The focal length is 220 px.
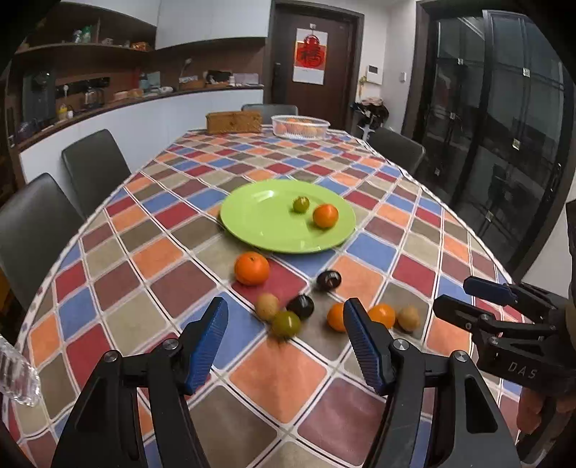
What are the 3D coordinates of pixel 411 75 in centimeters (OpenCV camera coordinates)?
(109.6, -147.5, 126.7)

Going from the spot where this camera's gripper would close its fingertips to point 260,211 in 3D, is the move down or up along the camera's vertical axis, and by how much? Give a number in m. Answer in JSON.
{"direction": "up", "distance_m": 0.090}

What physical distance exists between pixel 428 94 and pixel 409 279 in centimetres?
198.2

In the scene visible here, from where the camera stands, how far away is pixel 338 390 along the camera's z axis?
0.538ft

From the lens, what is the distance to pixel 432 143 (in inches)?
56.57

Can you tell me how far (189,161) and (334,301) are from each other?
0.57 metres

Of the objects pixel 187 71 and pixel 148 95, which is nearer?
pixel 148 95

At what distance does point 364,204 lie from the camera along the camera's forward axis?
0.43m

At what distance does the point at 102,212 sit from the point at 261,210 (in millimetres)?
362

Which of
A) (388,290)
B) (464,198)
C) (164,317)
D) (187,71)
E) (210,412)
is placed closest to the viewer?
(210,412)

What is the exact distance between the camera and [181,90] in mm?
1542

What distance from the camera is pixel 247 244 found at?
31.1 centimetres

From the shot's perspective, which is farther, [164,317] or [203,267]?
[203,267]

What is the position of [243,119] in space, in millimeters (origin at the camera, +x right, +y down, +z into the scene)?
(-186, -559, 867)

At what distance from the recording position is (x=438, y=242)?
1.165 feet

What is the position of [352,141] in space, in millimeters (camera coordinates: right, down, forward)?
(319, -487, 934)

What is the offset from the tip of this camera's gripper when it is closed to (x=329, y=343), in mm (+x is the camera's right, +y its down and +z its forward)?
(44, 64, 71)

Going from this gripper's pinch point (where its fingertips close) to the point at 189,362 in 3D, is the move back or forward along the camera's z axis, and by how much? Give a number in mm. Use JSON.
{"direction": "back", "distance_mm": 62}

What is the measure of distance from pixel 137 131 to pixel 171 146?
775 mm

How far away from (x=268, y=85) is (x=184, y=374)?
2403mm

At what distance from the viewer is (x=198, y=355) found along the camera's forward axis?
0.242ft

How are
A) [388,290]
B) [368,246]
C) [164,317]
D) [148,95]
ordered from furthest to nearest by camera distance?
[148,95], [368,246], [388,290], [164,317]

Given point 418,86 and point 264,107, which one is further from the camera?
point 418,86

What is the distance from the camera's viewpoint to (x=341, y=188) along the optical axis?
0.48 m

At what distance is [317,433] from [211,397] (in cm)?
9.4

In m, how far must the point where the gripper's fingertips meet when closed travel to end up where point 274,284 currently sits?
0.13

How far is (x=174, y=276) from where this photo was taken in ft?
0.83
